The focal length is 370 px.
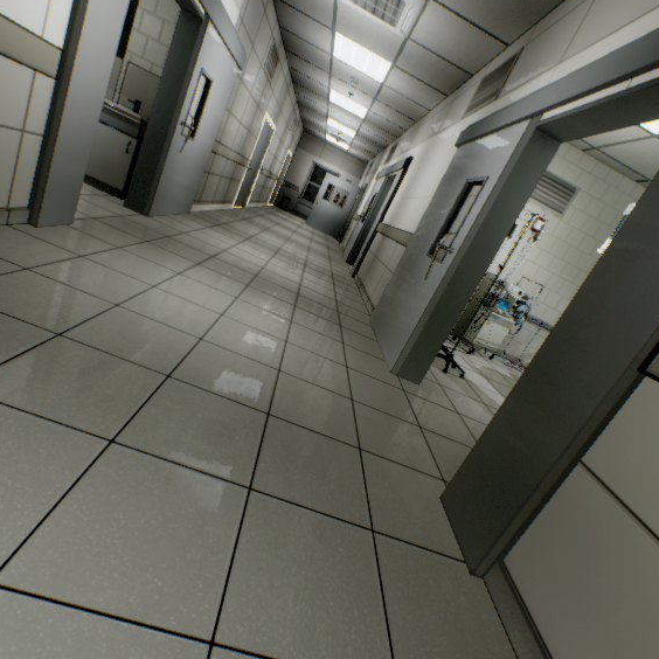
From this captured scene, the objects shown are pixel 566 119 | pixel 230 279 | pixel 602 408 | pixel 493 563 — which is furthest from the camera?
pixel 230 279

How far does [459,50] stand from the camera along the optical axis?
4.41m

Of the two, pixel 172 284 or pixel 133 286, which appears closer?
pixel 133 286

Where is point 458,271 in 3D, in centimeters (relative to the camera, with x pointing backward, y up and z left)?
(-290, 45, -101)

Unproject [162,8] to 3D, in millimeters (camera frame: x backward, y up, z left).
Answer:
(-4378, 3800, 1969)

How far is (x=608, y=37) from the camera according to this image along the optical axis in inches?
86.2

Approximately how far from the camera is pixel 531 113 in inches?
97.3

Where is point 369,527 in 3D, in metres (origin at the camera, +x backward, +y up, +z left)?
(-1.46, -0.76, -0.16)

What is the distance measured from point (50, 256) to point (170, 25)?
150 inches

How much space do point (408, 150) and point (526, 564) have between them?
296 inches

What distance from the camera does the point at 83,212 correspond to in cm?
346

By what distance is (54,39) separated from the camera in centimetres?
223

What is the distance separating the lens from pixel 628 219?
55.8 inches

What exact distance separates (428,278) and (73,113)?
9.36 feet

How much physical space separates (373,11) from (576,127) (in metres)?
3.40

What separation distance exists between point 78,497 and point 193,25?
452cm

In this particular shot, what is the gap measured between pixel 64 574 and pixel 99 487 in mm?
259

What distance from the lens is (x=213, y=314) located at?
2642 mm

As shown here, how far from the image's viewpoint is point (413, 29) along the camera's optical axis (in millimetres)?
4475

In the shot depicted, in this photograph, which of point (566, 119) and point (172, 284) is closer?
point (566, 119)

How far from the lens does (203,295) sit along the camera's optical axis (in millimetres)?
2909

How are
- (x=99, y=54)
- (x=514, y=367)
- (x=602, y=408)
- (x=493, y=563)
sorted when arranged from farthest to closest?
1. (x=514, y=367)
2. (x=99, y=54)
3. (x=493, y=563)
4. (x=602, y=408)

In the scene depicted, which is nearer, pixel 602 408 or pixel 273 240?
pixel 602 408
